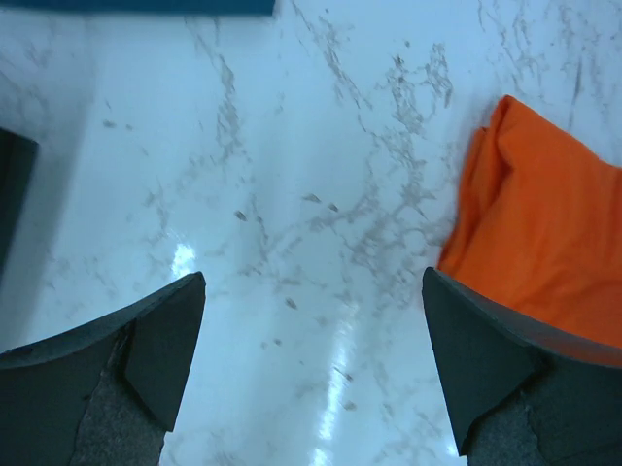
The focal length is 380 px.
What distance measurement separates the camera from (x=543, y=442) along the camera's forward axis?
7.2 cm

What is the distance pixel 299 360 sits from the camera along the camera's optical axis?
32.4 centimetres

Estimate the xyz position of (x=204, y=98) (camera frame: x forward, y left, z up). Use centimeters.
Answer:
(31.6, 9.3, 11.3)

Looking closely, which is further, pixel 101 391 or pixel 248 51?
pixel 248 51

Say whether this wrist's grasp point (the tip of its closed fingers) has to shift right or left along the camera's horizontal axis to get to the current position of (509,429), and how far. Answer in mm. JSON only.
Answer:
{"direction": "right", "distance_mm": 45}

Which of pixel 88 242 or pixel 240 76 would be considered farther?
pixel 240 76

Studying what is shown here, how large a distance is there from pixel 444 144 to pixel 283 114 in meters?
0.152

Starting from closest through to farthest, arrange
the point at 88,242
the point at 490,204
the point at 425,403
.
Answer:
the point at 88,242
the point at 490,204
the point at 425,403

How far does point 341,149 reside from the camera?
1.102 ft

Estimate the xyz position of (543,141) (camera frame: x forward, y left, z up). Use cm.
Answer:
(32.6, -19.6, 8.0)

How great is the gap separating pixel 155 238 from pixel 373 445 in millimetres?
258

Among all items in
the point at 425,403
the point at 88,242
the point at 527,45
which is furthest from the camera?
the point at 527,45

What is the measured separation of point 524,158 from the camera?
32.3cm

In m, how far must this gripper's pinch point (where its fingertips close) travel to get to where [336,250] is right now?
0.184

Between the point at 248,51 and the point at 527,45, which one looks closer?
the point at 248,51

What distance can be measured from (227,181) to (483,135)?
0.742 feet

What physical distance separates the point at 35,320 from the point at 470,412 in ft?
1.038

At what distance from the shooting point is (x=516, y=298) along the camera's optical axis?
0.329 metres

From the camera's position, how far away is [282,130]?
0.327 metres

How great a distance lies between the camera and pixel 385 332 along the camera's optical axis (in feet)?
1.109

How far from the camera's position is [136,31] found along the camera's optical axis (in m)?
0.308

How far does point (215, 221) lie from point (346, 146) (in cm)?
13.1

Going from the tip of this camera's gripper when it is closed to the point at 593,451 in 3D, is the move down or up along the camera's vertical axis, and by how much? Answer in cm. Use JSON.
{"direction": "down", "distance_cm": 1.8}

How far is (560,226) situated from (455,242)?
95 millimetres

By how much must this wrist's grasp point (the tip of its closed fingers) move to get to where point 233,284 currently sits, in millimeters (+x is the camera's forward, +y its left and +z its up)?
(166, 67, -23)

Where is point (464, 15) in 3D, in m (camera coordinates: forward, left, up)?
(0.362, -0.142, 0.211)

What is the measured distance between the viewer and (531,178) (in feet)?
1.063
